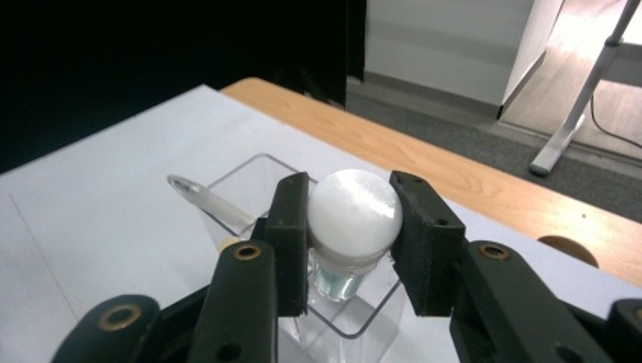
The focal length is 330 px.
Question: How far is the round white cap seen at <353, 212> from where the picture was taken?
(A) 17.9cm (B) 12.7cm (C) 9.0cm (D) 25.3cm
Answer: C

Question: How far are the surface at <323, 203> and the round white cap seen at <353, 212> from each other? [cm]
Answer: 0.9cm

Question: Tell me the distance from the viewpoint to the surface at <323, 203>.
(A) 9.2cm (B) 4.6cm (C) 36.2cm (D) 18.3cm
Answer: A

Question: How far into the scene is the surface at <182, 212>, counting from the camera?
(A) 34.0cm (B) 152.3cm (C) 72.0cm (D) 16.1cm
Answer: A

Question: depth from camera for the surface at <456, 285>
(A) 11.4cm (B) 7.2cm
Answer: B

Question: How far is the surface at <55, 266> from where the picture was taken?
(A) 90.7cm (B) 52.1cm (C) 30.0cm
Answer: C

